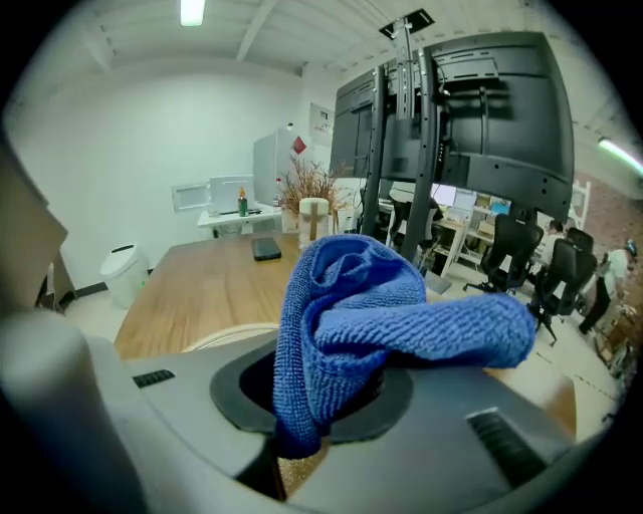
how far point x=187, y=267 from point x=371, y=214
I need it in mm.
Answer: 652
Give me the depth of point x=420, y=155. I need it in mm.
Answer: 360
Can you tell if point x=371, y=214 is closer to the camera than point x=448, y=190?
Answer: Yes
